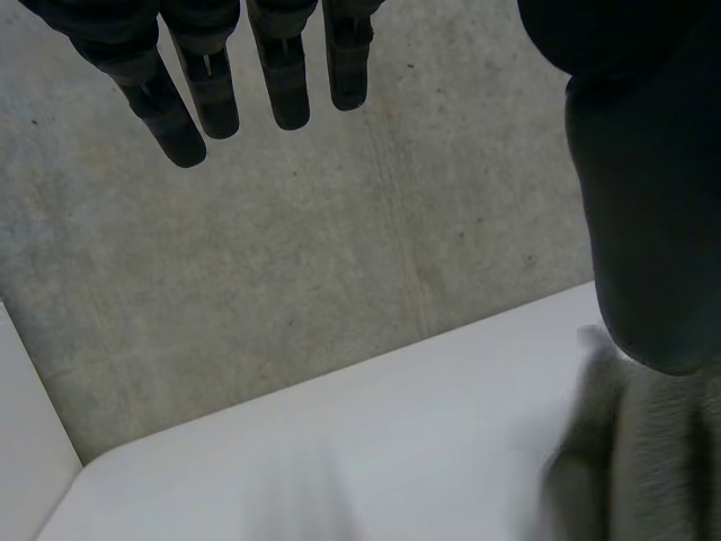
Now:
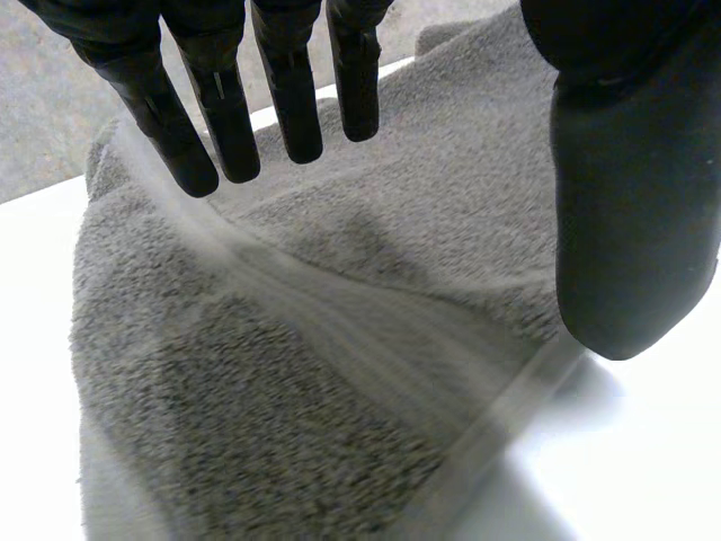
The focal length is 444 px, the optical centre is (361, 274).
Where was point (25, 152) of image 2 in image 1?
[203, 384]
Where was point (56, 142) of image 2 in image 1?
[229, 375]
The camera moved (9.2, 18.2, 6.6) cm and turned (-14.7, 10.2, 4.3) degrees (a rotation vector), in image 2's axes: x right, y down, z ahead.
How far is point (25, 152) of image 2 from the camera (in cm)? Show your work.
Same point in image 1: (203, 384)
Lens distortion: small
Corrected for the turn = (203, 384) rotated by (14.7, -10.2, -4.3) degrees = (119, 287)
Parallax in y = 287 - 152 = 135 px
Pixels from centre = 287 - 274 = 13 px
Depth = (focal length * move down - pixels from centre * move ahead) / parallax = (444 * 18.2 - 13 * 6.6) / 135 = (8080.8 - 85.8) / 135 = 7995 / 135 = 59.2 cm
